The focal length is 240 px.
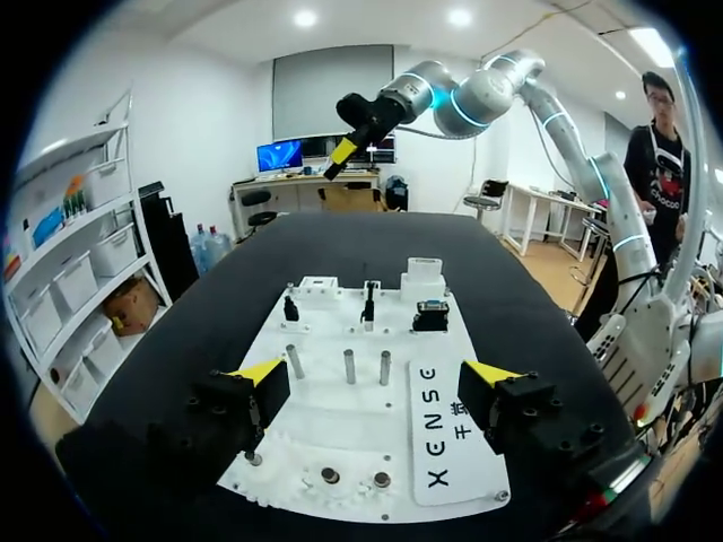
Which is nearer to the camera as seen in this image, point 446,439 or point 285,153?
point 446,439

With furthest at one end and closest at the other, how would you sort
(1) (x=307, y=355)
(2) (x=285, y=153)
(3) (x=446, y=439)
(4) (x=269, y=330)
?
(2) (x=285, y=153) > (4) (x=269, y=330) > (1) (x=307, y=355) > (3) (x=446, y=439)

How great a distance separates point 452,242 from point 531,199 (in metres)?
2.261

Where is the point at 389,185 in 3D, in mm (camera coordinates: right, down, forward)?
(193, -1052, 2637)

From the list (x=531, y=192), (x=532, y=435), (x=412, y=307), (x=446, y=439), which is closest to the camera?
(x=532, y=435)

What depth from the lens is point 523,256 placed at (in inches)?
93.64

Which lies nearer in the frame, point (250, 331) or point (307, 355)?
point (307, 355)

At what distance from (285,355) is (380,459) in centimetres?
14.7

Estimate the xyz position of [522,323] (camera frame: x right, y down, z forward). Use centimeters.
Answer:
(21.1, 6.7, 28.3)

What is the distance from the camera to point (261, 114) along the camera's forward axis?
8.044ft

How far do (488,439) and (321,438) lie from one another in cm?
13.8

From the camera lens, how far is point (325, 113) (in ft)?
8.611

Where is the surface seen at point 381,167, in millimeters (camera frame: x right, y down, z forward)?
(110, -1383, 2822)

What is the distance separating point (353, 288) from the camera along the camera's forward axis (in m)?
0.368

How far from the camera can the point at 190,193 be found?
169.1 cm

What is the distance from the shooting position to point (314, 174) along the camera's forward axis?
248.2cm

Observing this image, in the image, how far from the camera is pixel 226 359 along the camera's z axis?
22.7 centimetres

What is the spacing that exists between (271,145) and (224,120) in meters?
0.769

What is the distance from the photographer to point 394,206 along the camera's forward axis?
266.3 centimetres

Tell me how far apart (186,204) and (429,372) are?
8.061 ft

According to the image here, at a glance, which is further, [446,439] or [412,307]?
[412,307]

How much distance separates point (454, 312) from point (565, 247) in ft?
11.631

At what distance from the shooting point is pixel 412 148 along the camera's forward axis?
8.669 ft
